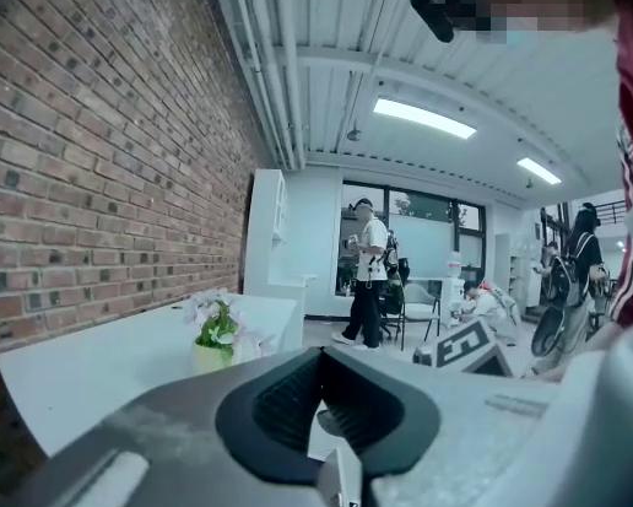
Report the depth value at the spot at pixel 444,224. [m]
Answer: 3.39 metres
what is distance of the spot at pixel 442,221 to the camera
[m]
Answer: 3.39 metres
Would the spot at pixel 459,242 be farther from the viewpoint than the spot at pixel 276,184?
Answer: yes
